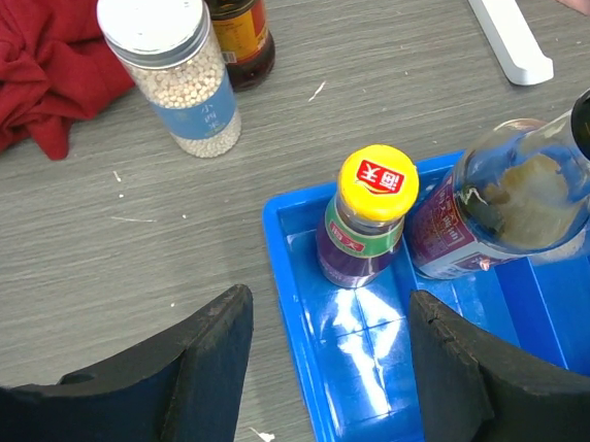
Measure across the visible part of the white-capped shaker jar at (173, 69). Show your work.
True span ≈ 5.4 cm
Edge pixels: (136, 82), (220, 55)
Span in the image = √((220 - 136)² + (82 - 55)²) = 88 px
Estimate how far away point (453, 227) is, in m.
0.232
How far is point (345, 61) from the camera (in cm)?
40.5
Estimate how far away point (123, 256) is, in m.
0.361
